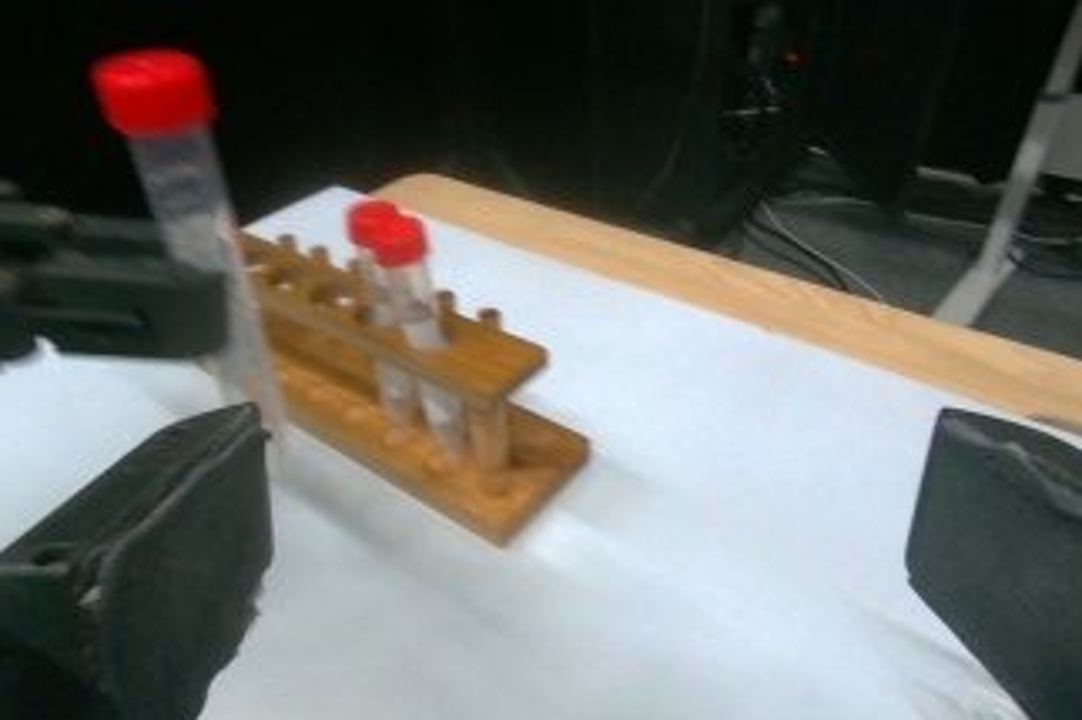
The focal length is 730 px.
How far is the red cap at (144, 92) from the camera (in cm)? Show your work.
Actual size ≈ 2.2 cm
Opposite edges: (100, 96), (210, 87)
Apparent size = √((210 - 100)² + (96 - 87)²) = 110 px
Distance from the camera = focal length · actual size / apparent size = 730 · 2.2 / 110 = 14.6 cm
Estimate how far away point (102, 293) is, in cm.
16.5
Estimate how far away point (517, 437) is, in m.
0.346
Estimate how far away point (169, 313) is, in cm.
17.0
